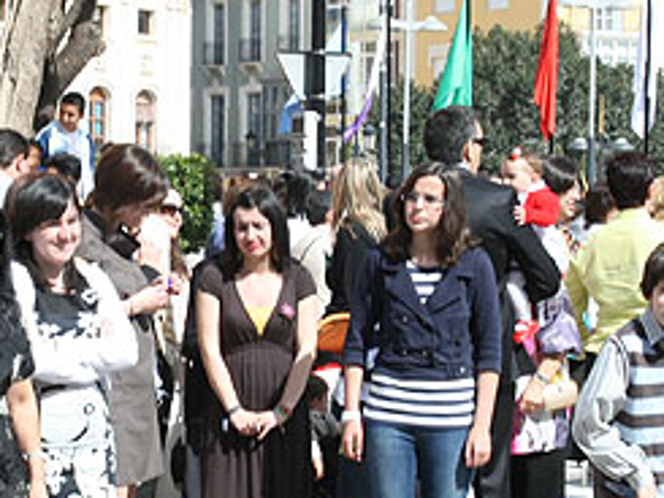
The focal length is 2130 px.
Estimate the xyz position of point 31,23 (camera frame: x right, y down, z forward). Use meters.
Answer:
(-2.74, -2.06, 19.35)

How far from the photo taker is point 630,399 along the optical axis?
7262 mm

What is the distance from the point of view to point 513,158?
10488mm

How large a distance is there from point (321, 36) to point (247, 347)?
28.0 ft

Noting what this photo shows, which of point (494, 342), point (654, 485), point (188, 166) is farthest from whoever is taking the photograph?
point (188, 166)

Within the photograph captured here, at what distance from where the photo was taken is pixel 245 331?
8457mm

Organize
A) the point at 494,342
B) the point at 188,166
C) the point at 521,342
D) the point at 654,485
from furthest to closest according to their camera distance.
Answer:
the point at 188,166 → the point at 521,342 → the point at 494,342 → the point at 654,485

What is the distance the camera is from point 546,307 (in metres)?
10.2

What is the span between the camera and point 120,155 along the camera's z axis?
864 centimetres

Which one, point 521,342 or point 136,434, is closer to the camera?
point 136,434

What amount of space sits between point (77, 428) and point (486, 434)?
1681 mm

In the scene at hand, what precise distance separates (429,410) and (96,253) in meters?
1.45

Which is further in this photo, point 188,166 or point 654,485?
point 188,166

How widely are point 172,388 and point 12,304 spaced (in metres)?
3.38

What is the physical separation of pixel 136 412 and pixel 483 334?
1400 mm

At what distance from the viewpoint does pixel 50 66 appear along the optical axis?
67.9ft

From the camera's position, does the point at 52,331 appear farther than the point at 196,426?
No

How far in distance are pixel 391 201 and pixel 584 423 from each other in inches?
62.7

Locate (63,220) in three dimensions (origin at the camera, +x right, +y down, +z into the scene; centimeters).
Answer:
(-91, -10, 723)

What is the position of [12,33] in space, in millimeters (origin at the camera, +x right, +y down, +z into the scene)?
(-2935, -1979, 19506)

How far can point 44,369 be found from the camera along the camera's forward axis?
7.10 metres

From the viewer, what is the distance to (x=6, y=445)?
6631 millimetres

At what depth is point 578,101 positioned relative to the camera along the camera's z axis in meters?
75.0
